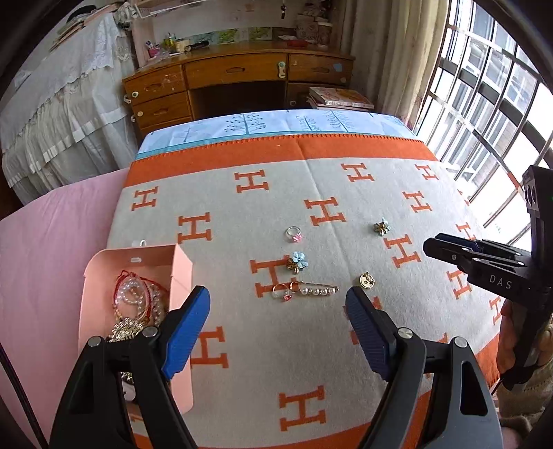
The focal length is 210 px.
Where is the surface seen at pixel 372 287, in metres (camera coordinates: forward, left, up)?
(0.222, -0.112, -0.061)

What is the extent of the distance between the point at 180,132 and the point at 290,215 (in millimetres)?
325

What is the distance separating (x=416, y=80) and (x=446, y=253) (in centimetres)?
70.5

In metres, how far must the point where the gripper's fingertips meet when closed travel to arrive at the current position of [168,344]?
0.077

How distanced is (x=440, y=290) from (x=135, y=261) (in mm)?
386

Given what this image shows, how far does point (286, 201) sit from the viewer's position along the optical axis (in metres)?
0.285

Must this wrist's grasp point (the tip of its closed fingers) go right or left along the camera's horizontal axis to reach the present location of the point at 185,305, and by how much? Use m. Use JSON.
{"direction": "left", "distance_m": 0.042}

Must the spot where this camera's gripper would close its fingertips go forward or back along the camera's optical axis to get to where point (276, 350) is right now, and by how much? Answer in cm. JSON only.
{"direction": "forward", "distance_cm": 5.8}

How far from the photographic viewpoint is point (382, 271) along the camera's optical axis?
23.3cm

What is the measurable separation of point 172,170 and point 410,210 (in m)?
0.396

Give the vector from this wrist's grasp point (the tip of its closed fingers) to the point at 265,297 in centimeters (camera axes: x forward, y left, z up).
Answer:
(8.7, 1.0, -3.2)

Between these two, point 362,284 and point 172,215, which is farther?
point 172,215

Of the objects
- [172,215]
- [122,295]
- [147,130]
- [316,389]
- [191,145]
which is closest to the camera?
[316,389]

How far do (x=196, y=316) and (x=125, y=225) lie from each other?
260 millimetres

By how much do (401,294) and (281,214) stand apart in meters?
0.183

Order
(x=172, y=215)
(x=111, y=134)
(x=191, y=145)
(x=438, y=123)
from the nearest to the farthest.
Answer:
(x=172, y=215) → (x=191, y=145) → (x=438, y=123) → (x=111, y=134)

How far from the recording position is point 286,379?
0.565 ft

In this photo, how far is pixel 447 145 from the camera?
620 mm

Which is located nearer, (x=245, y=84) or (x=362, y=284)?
(x=362, y=284)

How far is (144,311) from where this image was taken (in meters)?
0.186

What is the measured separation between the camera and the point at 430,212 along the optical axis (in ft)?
0.933

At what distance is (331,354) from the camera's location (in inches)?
7.28

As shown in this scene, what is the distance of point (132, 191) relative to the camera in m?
0.299

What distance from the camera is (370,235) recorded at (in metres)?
0.259

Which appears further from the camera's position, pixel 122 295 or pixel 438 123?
pixel 438 123

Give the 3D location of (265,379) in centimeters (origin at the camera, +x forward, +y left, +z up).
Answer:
(17.3, 0.9, -14.2)

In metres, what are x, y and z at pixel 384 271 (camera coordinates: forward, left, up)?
(0.232, -0.133, -0.046)
